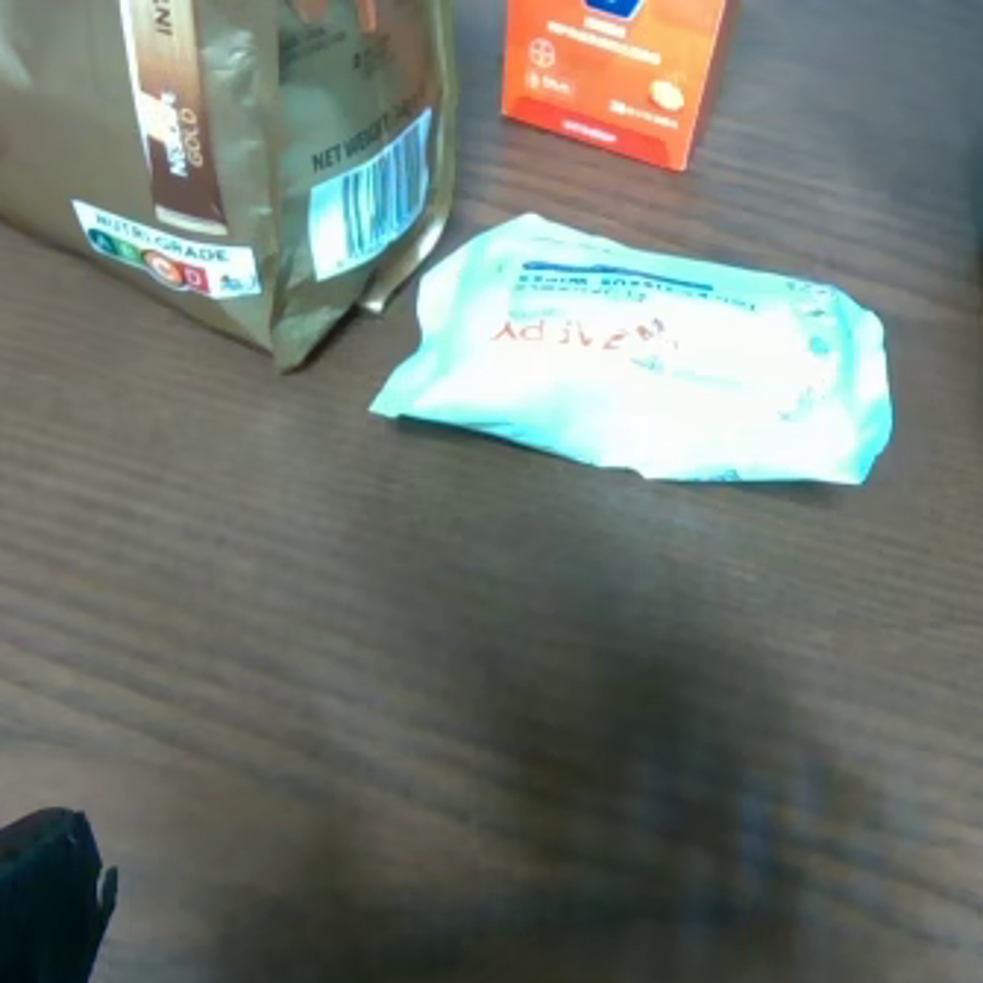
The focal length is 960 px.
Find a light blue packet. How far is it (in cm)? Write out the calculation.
Position in the image: (676, 368)
Edges: (419, 306), (890, 417)
Size in the image = sqrt((890 - 419)**2 + (417 - 306)**2) = 484 px
Physical size ~ 12.7 cm
Distance from the camera = focal length * physical size / size in the image = 960 * 12.7 / 484 = 25.2 cm
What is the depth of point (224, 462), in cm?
23.8
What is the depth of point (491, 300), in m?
0.24
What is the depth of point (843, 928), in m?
0.19
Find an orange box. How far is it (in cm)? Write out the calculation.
Position in the image: (608, 60)
Edges: (506, 70), (708, 85)
Size in the image = sqrt((708 - 506)**2 + (85 - 70)**2) = 203 px
Physical size ~ 6.7 cm
Distance from the camera = focal length * physical size / size in the image = 960 * 6.7 / 203 = 31.7 cm
